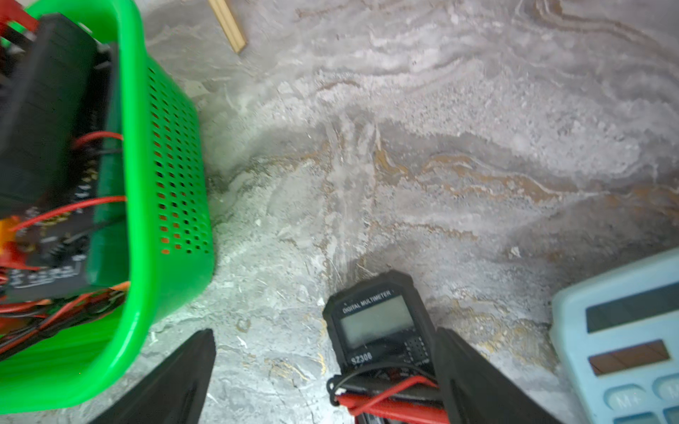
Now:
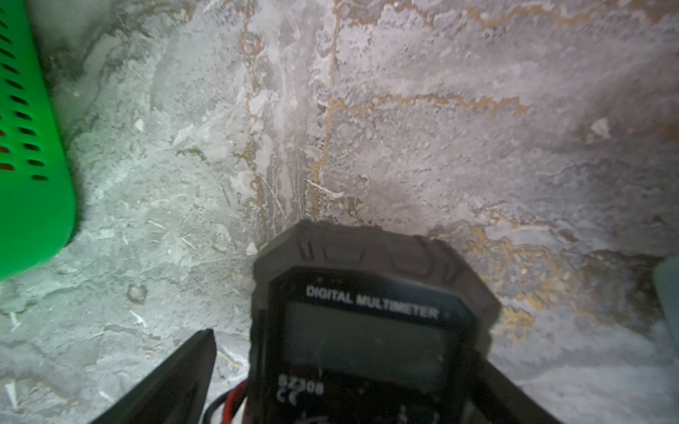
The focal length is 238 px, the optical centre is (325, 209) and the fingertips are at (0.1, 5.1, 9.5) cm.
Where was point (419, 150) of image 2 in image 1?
[420, 253]
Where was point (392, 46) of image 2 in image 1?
[405, 198]
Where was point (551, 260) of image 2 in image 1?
[496, 322]
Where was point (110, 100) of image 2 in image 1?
[242, 206]
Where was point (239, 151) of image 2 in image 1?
[317, 243]
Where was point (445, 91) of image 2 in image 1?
[433, 224]
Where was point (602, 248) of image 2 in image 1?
[523, 317]
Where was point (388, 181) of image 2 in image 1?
[403, 269]
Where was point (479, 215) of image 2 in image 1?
[454, 293]
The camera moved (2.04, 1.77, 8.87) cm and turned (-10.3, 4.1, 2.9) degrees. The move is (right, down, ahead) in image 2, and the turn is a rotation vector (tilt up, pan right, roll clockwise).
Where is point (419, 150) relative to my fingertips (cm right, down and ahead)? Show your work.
Same point in image 1: (420, 253)
Lens distortion: small, but non-square pixels can throw off triangulation
Depth by eye ≈ 9.8 cm
Right of the camera = (x − centre x) × depth ÷ focal length = (419 − 325) × 9.8 ÷ 238 = 3.9 cm
Down from the camera = (y − centre y) × depth ÷ focal length = (150 − 209) × 9.8 ÷ 238 = -2.4 cm
From the fingertips = (right, down, depth) − fingertips = (3.9, -2.4, 9.8) − (0.1, 5.1, 9.5) = (3.8, -7.5, 0.3) cm
Between the fingers? no
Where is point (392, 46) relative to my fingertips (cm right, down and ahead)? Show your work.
Same point in image 1: (405, 198)
Lens distortion: small
Without the rotation = (405, 198) rotated by (10.3, -4.1, -2.9) degrees = (386, 151)
Disparity in y = 151 − 46 = 105 px
Pixels from centre = 151 − 209 = -58 px
Depth = (focal length × move down − pixels from centre × move ahead) ÷ disparity = (238 × 1.77 − (-58) × 8.87) ÷ 105 = (421.26 − (-514.46)) ÷ 105 = 935.72 ÷ 105 = 8.9 cm
Right of the camera ≈ 2.5 cm
Down from the camera ≈ -5.7 cm
From the fingertips = (right, down, depth) − fingertips = (2.5, -5.7, 8.9) − (0.1, 5.1, 9.5) = (2.4, -10.8, -0.6) cm
Between the fingers? no
